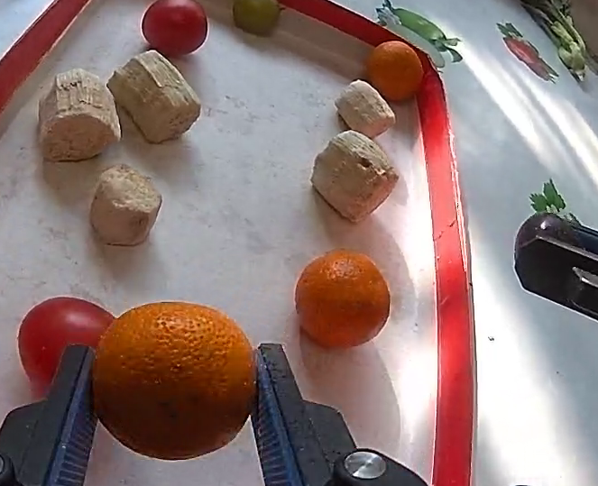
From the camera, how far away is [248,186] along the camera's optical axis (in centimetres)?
24.1

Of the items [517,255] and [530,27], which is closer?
[517,255]

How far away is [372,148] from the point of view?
0.24 m

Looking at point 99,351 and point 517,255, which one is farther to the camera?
point 517,255

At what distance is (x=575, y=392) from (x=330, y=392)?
0.546 ft

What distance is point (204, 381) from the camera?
10.4 centimetres

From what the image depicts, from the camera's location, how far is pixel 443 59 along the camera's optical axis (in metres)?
0.41

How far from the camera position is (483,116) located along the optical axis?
0.39 metres

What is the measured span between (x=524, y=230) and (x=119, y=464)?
0.514ft

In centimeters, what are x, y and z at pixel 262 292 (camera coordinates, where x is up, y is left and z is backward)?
(-1.9, 1.4, -21.3)

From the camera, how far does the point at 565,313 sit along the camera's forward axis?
30.8 centimetres

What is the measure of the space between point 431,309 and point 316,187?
78 mm

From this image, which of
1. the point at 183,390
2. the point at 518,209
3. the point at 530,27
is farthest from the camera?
the point at 530,27

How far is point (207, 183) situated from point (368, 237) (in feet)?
0.26

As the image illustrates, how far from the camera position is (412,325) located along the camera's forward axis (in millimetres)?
242

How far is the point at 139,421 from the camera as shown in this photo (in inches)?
4.02

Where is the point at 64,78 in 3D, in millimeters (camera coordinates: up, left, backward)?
(65, 90, -197)

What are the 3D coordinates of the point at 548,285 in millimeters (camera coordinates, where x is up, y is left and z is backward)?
(-15, -87, -178)

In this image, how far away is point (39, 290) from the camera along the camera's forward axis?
0.17 meters

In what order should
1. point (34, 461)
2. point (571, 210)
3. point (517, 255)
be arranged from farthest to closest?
point (571, 210), point (517, 255), point (34, 461)

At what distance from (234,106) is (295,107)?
3.7 centimetres

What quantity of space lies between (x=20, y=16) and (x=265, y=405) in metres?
0.24

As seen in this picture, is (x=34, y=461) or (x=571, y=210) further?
(x=571, y=210)
